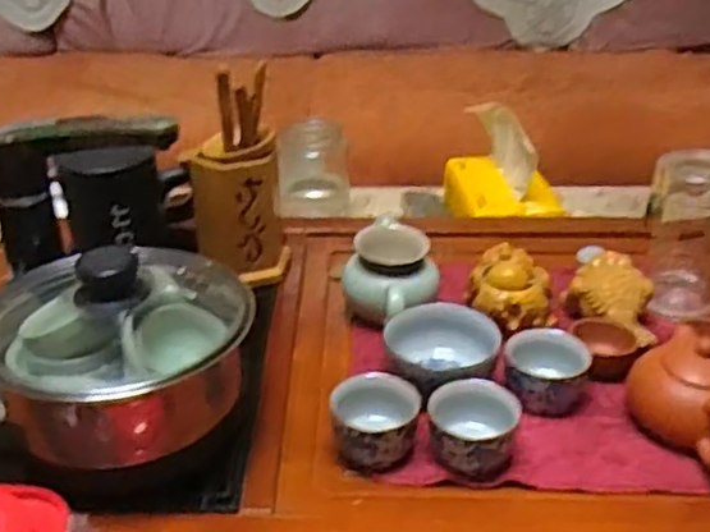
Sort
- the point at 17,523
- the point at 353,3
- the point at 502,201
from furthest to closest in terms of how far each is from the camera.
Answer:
the point at 353,3
the point at 502,201
the point at 17,523

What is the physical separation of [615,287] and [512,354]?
4.83 inches

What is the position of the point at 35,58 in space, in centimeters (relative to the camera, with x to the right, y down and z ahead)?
(-70.8, -46.0, 180.7)

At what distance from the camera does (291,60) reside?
72.64 inches

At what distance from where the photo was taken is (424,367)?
1.938 feet

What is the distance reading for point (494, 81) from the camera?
166.9 cm

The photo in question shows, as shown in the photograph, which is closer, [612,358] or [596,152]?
[612,358]

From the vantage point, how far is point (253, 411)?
56.7cm

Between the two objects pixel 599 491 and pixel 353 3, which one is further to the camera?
pixel 353 3

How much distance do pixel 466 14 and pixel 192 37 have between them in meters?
0.615

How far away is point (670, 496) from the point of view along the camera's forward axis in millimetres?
499

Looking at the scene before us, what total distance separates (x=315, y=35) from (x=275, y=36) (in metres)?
0.090

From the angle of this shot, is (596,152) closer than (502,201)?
No

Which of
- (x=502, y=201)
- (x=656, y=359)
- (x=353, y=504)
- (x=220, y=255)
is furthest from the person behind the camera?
(x=502, y=201)

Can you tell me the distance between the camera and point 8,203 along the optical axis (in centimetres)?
53.7

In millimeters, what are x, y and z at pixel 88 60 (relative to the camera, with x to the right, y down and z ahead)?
(-586, -452, 1800)

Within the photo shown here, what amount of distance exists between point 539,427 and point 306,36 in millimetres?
1471

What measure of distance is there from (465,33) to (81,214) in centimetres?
132.5

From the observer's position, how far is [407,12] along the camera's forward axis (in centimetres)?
182.5

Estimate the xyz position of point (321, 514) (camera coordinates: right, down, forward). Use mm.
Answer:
(-20, 148, 489)

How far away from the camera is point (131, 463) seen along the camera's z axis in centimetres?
48.6

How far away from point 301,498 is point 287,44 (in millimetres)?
1522

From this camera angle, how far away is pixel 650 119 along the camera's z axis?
1503 millimetres
